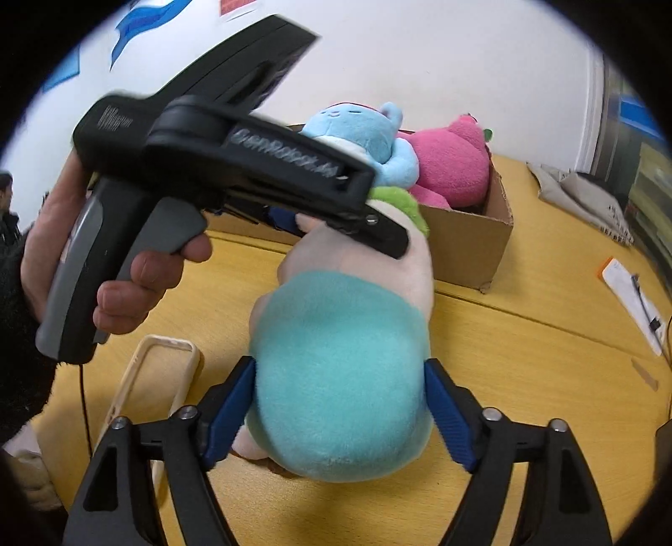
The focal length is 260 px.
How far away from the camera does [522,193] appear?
0.420m

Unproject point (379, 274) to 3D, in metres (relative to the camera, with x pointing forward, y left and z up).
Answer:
(0.131, -0.021, 0.008)

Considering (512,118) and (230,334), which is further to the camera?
(512,118)

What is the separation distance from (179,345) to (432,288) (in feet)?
0.689

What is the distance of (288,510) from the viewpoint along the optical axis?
11.3 centimetres

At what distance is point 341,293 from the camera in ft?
0.376

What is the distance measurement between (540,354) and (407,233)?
0.566ft

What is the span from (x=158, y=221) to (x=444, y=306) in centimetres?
22.1

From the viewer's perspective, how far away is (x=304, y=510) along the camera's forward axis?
11.4 centimetres

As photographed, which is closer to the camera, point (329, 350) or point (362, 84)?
point (329, 350)

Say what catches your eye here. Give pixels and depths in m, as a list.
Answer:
- cream phone case (155, 386): 0.170 m

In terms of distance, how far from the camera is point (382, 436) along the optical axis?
0.277 ft

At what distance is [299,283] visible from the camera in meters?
0.122

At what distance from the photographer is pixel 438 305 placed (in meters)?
0.221

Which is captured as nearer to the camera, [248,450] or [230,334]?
[248,450]

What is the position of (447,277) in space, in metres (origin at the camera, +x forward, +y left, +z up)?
(0.247, -0.112, 0.013)

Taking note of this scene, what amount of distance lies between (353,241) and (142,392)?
21.3 centimetres

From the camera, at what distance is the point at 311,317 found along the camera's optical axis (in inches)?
4.28
